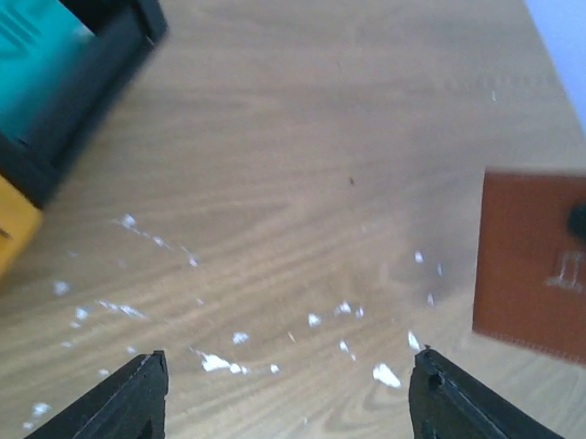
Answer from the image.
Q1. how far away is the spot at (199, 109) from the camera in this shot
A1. 261 millimetres, roughly.

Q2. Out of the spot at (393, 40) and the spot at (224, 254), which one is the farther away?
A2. The spot at (393, 40) is the farther one.

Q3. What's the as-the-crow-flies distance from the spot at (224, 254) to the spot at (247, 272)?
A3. ~17 millimetres

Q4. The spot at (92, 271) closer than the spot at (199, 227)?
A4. Yes.

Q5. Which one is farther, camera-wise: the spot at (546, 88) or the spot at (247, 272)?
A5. The spot at (546, 88), I'd say.

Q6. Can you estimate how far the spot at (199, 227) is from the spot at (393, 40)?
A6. Roughly 256 millimetres in a straight line.

